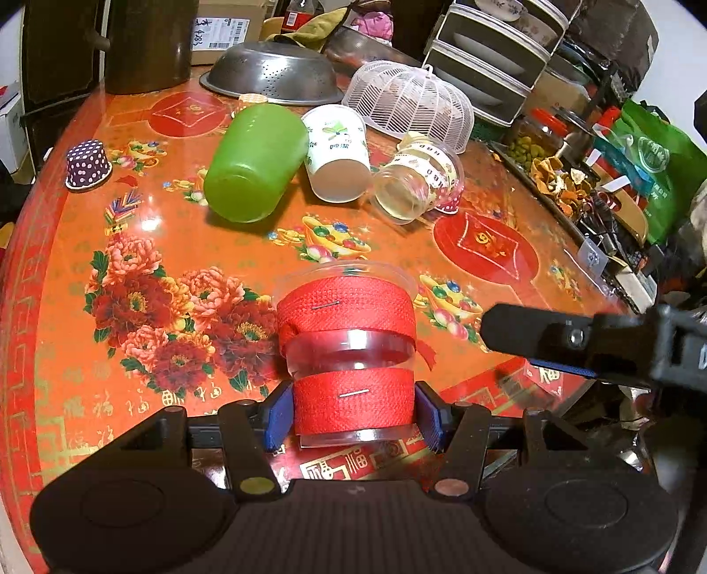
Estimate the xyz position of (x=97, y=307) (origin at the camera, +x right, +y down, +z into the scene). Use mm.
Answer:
(-156, -3, 156)

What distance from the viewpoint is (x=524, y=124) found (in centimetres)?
47.8

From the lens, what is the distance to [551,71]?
0.65 meters

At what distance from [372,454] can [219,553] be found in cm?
13.6

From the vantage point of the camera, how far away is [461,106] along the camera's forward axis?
0.39 meters

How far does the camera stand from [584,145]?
481 millimetres

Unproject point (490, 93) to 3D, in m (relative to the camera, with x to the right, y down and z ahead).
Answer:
(0.274, -0.439, 0.508)

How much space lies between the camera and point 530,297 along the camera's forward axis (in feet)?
0.98

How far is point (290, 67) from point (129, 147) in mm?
270

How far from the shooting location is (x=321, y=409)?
0.395 ft

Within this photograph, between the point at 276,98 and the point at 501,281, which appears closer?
the point at 501,281

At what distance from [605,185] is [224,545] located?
107.2cm

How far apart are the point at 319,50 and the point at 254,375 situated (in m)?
0.66

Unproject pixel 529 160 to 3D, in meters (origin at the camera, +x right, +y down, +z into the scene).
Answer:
(0.323, -0.280, 0.493)

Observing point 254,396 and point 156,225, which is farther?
point 156,225

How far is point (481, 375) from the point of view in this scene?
220mm

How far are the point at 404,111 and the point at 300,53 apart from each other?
0.21m

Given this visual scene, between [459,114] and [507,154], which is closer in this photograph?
[459,114]

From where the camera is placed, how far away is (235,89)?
1.215 ft

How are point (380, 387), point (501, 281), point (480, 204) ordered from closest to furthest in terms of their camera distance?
1. point (380, 387)
2. point (501, 281)
3. point (480, 204)

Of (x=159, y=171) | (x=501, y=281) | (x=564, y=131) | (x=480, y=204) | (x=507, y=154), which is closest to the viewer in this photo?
(x=159, y=171)

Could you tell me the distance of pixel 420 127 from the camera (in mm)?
390

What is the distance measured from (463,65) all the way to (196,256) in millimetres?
584
